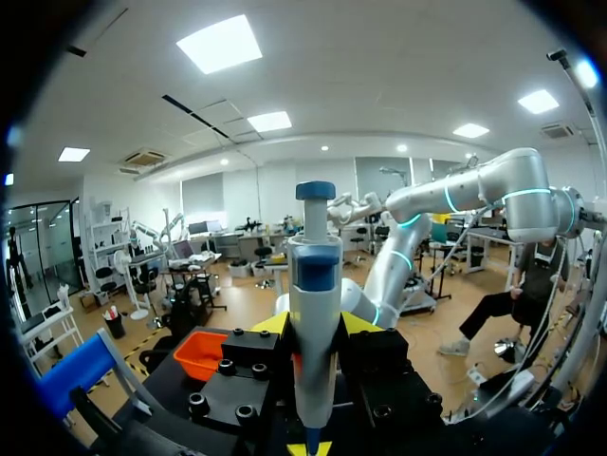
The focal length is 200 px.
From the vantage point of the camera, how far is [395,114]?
2.565m

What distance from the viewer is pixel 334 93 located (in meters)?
2.040

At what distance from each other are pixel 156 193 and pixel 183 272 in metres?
4.574

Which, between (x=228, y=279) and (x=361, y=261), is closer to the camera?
(x=228, y=279)

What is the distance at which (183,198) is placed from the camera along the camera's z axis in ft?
17.500

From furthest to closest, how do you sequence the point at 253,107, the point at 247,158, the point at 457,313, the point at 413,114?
the point at 247,158 → the point at 413,114 → the point at 253,107 → the point at 457,313

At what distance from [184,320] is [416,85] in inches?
125.07

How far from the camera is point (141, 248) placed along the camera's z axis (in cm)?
349.0

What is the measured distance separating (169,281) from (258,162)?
3.546 meters

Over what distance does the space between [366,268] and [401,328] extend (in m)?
2.069

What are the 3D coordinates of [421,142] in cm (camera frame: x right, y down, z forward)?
(232.8, -204.2, 354.1)

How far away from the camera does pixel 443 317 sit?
1.737 metres

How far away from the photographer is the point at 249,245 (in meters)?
4.036

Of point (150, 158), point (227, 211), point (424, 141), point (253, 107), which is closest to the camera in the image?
point (253, 107)

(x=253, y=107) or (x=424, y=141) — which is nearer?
(x=253, y=107)

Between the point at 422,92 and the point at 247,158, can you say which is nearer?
the point at 422,92

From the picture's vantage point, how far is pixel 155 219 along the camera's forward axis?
434.4cm

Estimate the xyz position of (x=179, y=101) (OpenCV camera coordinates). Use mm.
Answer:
(-1534, -1569, 1522)

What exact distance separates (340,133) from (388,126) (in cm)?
92.5

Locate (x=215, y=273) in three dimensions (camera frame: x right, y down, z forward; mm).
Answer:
(-2109, 761, 3957)

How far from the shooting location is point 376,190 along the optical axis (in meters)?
5.086

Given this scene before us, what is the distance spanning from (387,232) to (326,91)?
2562 millimetres

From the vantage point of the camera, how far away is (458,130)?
2652 mm
